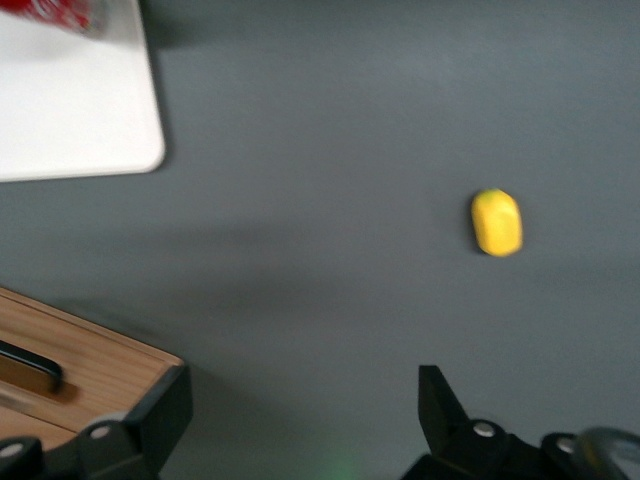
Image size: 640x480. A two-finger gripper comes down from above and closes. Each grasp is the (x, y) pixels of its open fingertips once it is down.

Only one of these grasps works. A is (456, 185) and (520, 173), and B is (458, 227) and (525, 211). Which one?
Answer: B

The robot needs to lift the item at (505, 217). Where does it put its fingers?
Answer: [[462, 226], [520, 215]]

